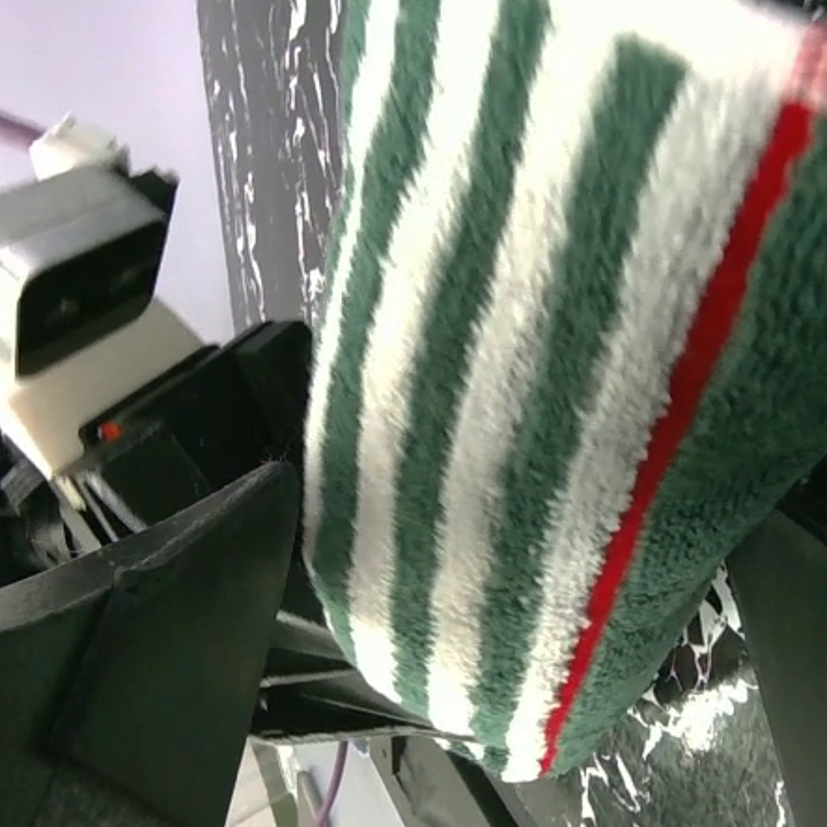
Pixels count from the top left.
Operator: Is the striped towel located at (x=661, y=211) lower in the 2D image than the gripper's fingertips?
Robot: No.
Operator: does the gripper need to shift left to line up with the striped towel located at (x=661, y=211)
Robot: No.
